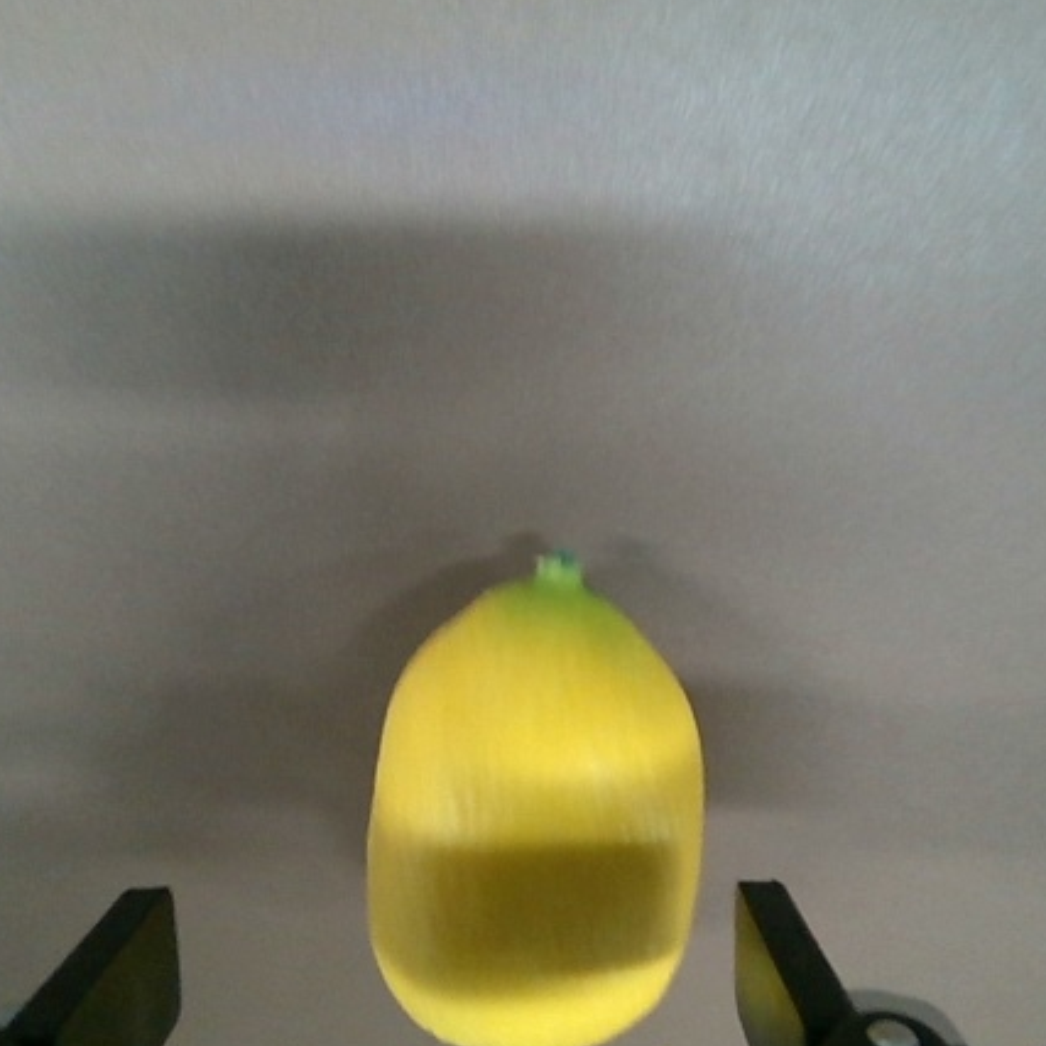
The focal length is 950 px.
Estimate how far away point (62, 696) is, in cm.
20.6
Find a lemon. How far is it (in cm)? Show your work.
Pixel: (540, 787)
Edge pixels: (373, 805), (701, 805)
Size in the image = 701 − 373 = 328 px
Actual size ≈ 5.5 cm
Distance from the camera = focal length × actual size ÷ size in the image = 950 × 5.5 ÷ 328 = 15.9 cm
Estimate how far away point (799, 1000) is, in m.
0.115
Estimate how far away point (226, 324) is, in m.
0.175
